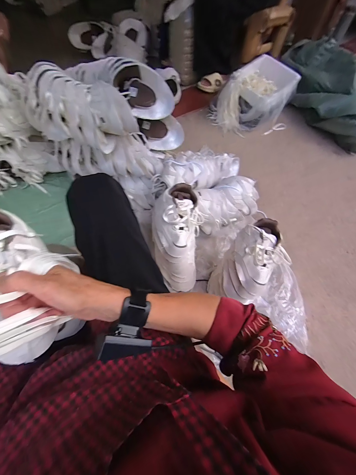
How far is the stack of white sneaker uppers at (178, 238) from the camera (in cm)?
65.0
